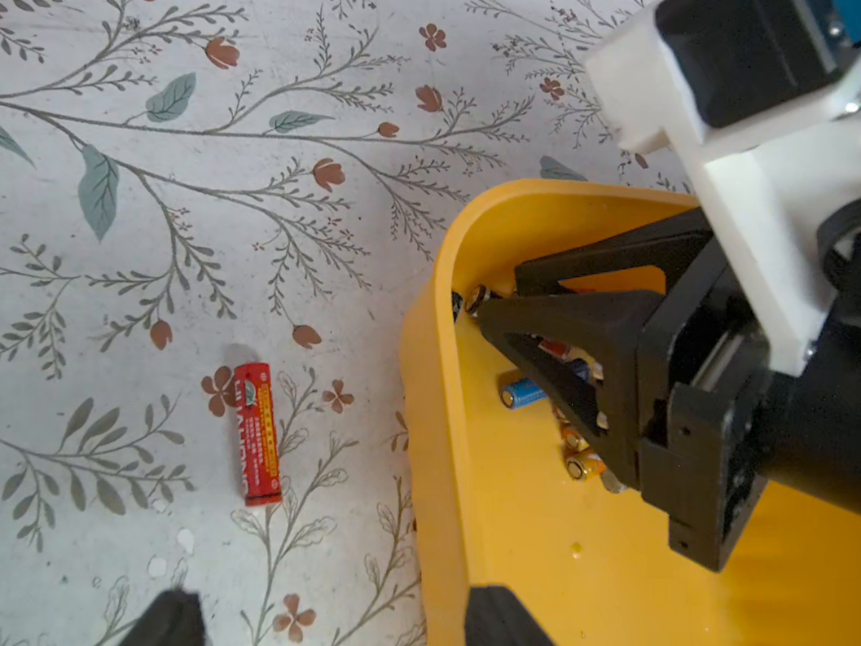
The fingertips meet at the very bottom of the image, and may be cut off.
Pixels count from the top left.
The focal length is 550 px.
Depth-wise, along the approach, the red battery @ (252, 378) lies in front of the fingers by 0.11 meters.
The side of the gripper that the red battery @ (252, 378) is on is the left.
